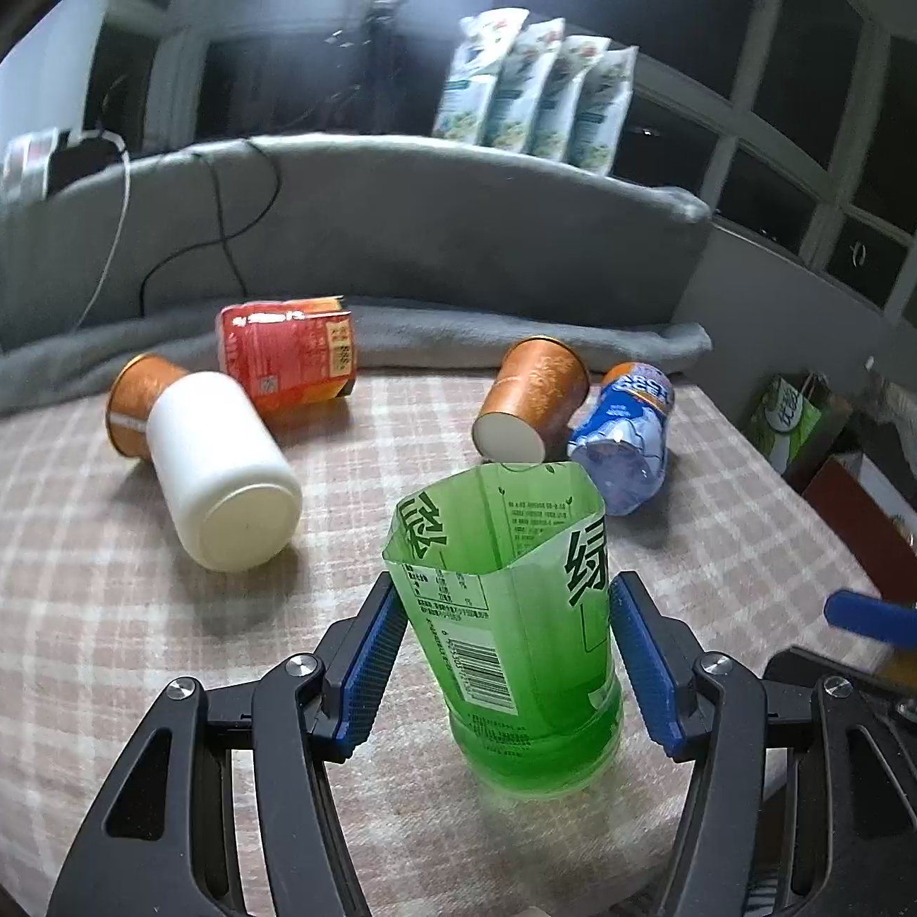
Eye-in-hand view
The side of the image the green cup seen at (511, 621) must move toward to reach the red cup seen at (286, 360) is the left.
In the image, the blue cup seen at (624, 438) is, relative to the red cup seen at (286, 360), on the right.
Left/right direction to push the white cup seen at (219, 473) to the blue cup seen at (624, 438): right.
the depth move for the white cup seen at (219, 473) to reach the blue cup seen at (624, 438), relative to the camera, is farther
Judged by distance to the camera, the white cup seen at (219, 473) versus the green cup seen at (511, 621) is farther.
toward the white cup seen at (219, 473), the camera-relative depth direction for the red cup seen at (286, 360): closer
The way the green cup seen at (511, 621) must go, vertically in the frame, to land at the white cup seen at (219, 473) is up.
